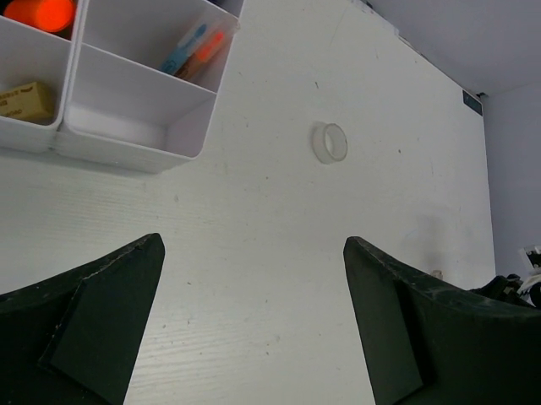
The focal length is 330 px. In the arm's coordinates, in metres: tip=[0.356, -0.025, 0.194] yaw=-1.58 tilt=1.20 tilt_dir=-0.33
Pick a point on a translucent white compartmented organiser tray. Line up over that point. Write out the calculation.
Translucent white compartmented organiser tray: pixel (133, 117)
Where the gripper would land: (134, 256)
Error right in the image ≈ -0.014 m
Error up in the image ≈ 0.119 m
Image right, in the arm's axes = (cos(yaw), sin(yaw)) = (cos(-1.58), sin(-1.58)) = (-0.009, -1.000)
Image up, in the arm's axes = (-sin(yaw), cos(yaw)) = (1.000, -0.009)
Move = error right × image right + error up × image up = -0.014 × (-0.009, -1.000) + 0.119 × (1.000, -0.009) = (0.119, 0.013) m
New position = tip + move = (0.356, -0.025) + (0.119, 0.013) = (0.475, -0.012) m
Distance to move = √(0.119² + 0.013²) = 0.120 m
Lined up already (within 0.02 m)? 0.120 ≥ 0.02, so no
